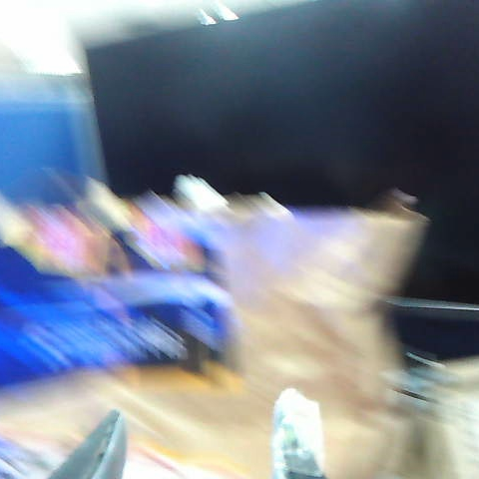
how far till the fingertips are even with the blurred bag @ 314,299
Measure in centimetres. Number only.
23.9

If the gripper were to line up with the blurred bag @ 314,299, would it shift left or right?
right

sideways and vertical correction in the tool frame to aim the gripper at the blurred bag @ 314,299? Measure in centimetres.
right 6.7 / down 16.3

